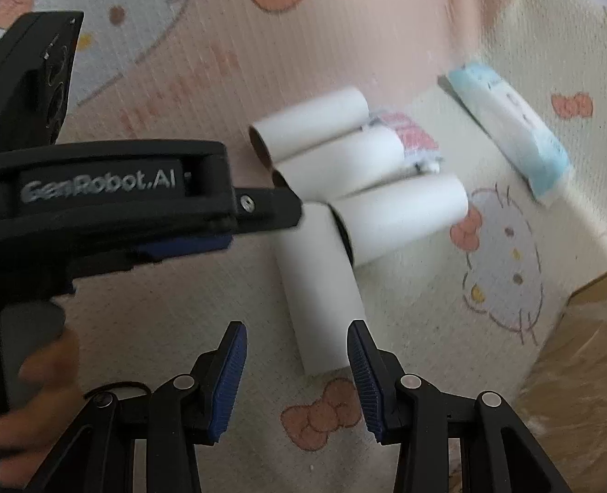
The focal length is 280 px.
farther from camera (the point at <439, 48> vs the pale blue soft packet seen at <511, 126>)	the point at <439, 48>
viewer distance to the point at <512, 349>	16.5 centimetres
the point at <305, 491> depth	13.1 centimetres
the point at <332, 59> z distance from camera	23.1 centimetres
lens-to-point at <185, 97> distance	19.2 centimetres
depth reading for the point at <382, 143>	19.9 centimetres
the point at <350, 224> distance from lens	18.0 centimetres
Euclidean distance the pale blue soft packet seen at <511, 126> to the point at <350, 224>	22.9 centimetres
